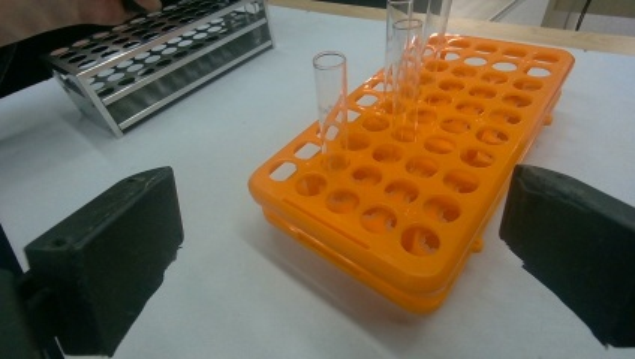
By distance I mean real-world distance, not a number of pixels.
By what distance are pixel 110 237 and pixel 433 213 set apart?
0.14m

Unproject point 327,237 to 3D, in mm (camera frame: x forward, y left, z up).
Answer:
(165, -5, -29)

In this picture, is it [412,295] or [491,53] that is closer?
[412,295]

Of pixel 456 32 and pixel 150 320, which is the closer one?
pixel 150 320

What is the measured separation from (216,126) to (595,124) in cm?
33.6

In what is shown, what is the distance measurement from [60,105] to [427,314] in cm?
49.3

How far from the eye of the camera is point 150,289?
0.07m

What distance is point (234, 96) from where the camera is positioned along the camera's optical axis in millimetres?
374

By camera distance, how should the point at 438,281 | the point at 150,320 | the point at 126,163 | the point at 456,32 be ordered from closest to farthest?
1. the point at 438,281
2. the point at 150,320
3. the point at 126,163
4. the point at 456,32

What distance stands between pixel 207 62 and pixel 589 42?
1.524ft

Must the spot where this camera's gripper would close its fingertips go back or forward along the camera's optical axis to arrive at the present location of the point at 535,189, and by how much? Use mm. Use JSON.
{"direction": "back", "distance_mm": 39}

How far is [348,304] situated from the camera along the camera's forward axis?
0.18 metres

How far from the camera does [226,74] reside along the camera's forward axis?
42.0cm

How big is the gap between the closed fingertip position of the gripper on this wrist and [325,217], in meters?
0.06

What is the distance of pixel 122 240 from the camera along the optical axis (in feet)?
0.21

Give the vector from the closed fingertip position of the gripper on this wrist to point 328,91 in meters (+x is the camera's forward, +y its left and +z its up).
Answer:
(0.042, 0.003, 0.048)

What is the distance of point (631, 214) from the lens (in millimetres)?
60

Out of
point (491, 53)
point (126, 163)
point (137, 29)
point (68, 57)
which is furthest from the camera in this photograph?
point (137, 29)

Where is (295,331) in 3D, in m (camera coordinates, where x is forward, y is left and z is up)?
(0.175, 0.011, -0.082)

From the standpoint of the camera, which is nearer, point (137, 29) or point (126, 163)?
point (126, 163)

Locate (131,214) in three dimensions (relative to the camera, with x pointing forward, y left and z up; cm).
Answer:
(6.8, 3.9, -0.7)

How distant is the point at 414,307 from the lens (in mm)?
158

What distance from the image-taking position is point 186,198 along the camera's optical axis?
0.26m

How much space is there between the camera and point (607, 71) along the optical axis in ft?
1.02

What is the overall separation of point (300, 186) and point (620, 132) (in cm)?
25.6

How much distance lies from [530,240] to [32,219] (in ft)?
1.14

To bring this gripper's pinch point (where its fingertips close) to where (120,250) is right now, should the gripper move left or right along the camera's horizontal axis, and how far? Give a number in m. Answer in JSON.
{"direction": "left", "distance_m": 0.048}
